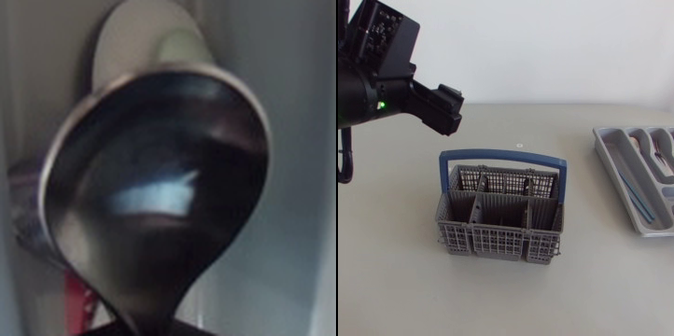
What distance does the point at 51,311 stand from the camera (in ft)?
0.326

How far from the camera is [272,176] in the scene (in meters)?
0.102

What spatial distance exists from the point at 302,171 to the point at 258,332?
0.136 ft

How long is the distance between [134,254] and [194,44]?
0.047 meters

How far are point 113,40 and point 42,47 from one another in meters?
0.014

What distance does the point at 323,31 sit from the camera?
86 millimetres

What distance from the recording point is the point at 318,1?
0.085 m

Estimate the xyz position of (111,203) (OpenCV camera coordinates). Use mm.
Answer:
(-8, 5, 74)

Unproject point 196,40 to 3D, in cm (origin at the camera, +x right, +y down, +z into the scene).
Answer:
(0.6, -2.6, 10.3)

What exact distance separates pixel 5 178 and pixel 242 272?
0.062 metres

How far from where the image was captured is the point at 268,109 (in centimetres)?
10.0

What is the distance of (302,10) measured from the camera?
0.288 ft

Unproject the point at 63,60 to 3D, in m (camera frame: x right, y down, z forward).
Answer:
(-0.020, -0.021, 0.098)

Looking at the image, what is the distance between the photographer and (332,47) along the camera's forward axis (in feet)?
0.280

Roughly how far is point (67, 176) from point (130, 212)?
0.010 meters

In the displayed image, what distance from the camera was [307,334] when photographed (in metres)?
0.104

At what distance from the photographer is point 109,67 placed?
0.321 ft
